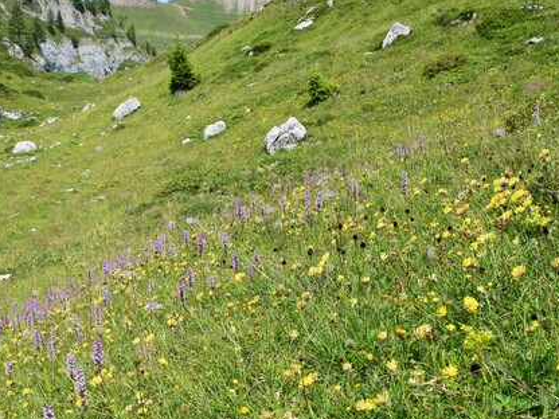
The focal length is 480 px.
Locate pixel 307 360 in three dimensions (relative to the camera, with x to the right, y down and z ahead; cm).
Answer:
(21, 123, 386)

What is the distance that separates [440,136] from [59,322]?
8622 millimetres

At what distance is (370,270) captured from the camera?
191 inches

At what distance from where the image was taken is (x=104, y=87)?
254ft

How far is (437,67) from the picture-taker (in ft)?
71.8

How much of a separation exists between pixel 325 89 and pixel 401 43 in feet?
23.0

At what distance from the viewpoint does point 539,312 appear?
3.40 m

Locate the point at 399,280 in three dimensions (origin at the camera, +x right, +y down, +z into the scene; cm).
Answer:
(107, 65, 447)

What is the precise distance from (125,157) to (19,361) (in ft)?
73.7

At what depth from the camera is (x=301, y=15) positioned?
47.2 meters

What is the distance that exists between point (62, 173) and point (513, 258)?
27889mm

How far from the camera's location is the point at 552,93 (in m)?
14.2

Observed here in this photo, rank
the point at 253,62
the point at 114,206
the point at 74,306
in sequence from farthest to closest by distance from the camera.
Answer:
the point at 253,62 → the point at 114,206 → the point at 74,306

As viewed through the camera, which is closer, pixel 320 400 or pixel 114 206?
pixel 320 400

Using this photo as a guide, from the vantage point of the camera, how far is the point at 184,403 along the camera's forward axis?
3.79 m

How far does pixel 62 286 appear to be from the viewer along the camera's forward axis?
9820mm

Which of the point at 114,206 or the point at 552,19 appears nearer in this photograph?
the point at 114,206

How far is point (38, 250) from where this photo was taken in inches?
586

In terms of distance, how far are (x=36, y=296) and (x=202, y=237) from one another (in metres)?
3.90

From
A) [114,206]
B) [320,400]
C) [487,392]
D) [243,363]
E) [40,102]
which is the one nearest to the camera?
[487,392]

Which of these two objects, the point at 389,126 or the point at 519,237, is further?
the point at 389,126

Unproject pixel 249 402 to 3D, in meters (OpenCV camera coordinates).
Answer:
(-0.24, 1.50, 3.61)

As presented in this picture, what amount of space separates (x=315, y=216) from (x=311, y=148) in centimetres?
990
